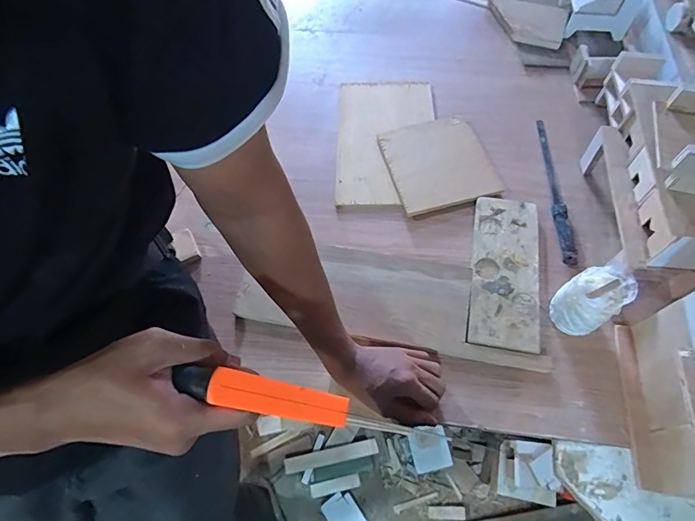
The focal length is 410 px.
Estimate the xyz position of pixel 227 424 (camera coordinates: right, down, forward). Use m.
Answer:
(-0.078, 0.107, 0.273)

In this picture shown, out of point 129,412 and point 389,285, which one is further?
point 389,285

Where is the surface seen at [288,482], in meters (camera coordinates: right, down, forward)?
(-0.163, 0.620, 1.168)

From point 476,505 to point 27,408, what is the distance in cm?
113.3

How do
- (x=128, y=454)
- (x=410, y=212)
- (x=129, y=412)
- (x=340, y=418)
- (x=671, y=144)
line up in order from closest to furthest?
(x=129, y=412)
(x=340, y=418)
(x=128, y=454)
(x=671, y=144)
(x=410, y=212)

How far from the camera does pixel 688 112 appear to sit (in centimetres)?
47.5

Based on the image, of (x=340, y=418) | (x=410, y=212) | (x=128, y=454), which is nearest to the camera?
(x=340, y=418)

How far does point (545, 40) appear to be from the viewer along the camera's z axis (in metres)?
0.81

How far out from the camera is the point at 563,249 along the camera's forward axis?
1.965ft

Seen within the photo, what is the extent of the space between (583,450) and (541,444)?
60.6 cm

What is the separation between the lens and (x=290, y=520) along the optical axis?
1.13m

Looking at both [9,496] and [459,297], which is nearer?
[9,496]

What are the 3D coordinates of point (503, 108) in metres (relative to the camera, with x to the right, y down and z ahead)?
(0.297, -0.291, 0.764)

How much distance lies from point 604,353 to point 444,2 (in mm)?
806

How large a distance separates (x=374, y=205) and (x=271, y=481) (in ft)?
2.96

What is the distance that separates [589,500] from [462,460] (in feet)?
2.31

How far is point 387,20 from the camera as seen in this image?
0.91m

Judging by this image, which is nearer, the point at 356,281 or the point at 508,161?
the point at 356,281

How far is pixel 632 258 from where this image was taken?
50.5 centimetres

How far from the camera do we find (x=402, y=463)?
3.722 feet

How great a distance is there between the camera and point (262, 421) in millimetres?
1224

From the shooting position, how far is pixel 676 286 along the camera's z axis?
569 millimetres

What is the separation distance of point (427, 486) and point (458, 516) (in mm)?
104
